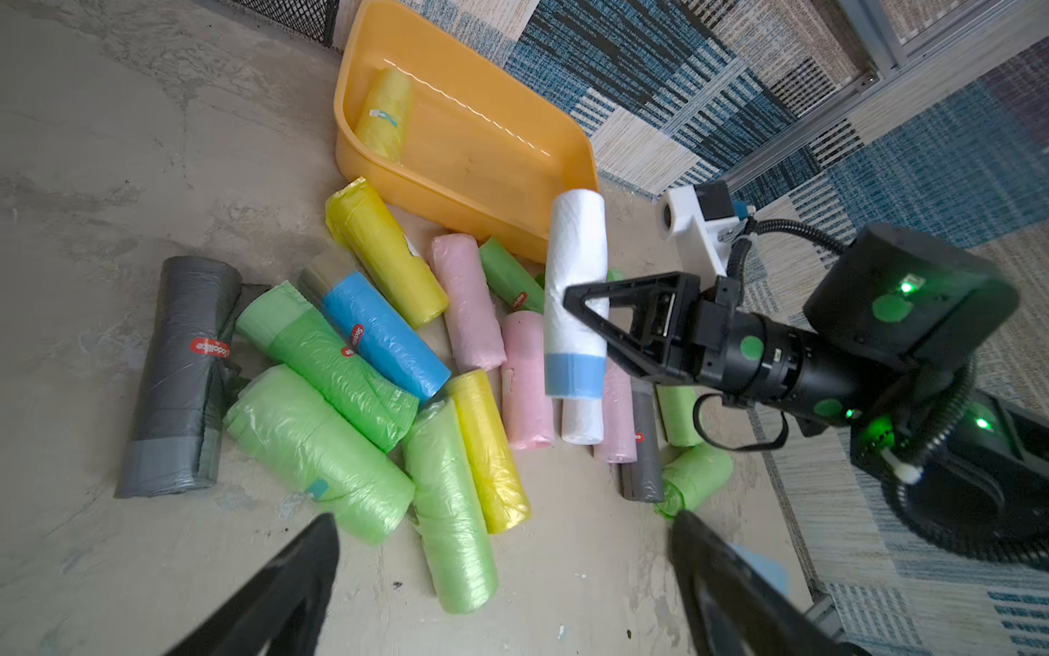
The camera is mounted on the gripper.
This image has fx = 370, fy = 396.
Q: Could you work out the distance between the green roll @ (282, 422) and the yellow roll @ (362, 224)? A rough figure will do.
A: The Euclidean distance from the green roll @ (282, 422) to the yellow roll @ (362, 224) measures 17 centimeters.
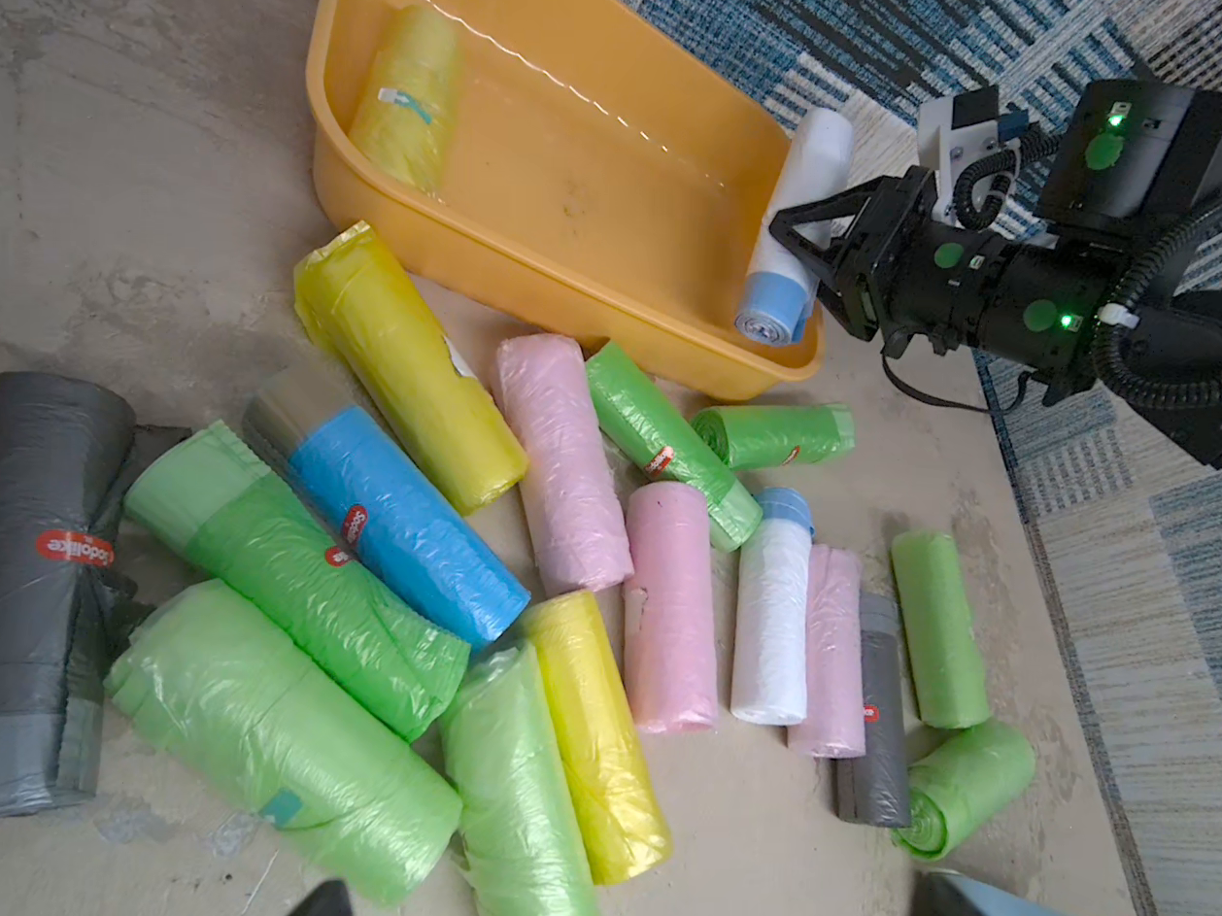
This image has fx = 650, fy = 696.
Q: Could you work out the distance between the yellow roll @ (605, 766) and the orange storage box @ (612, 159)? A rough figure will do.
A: The Euclidean distance from the yellow roll @ (605, 766) to the orange storage box @ (612, 159) measures 42 centimeters.
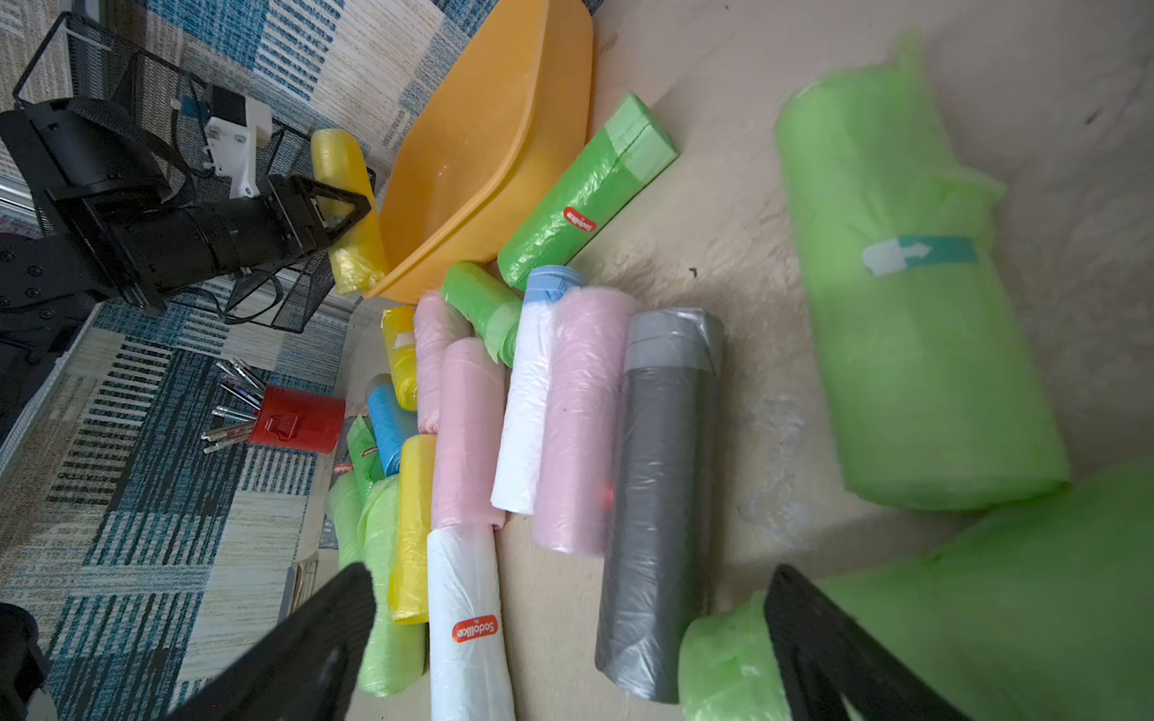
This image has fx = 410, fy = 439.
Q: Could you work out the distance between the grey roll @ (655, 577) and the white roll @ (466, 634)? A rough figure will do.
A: The Euclidean distance from the grey roll @ (655, 577) to the white roll @ (466, 634) measures 15 centimeters.
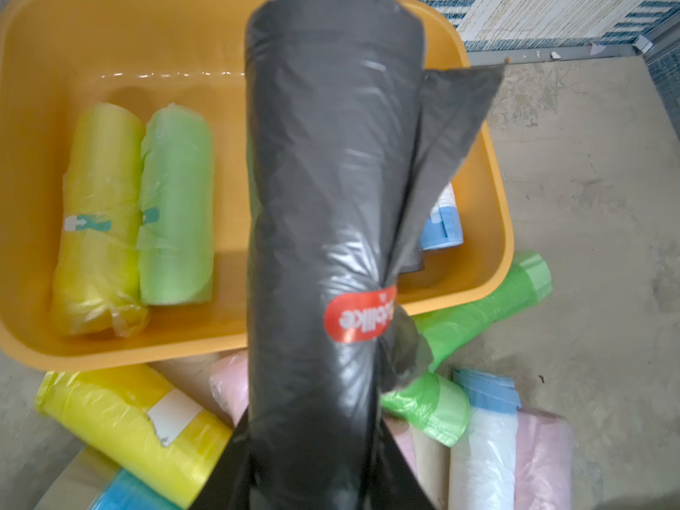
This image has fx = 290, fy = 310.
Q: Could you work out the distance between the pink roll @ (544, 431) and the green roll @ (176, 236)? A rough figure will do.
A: The Euclidean distance from the pink roll @ (544, 431) to the green roll @ (176, 236) measures 31 centimeters.
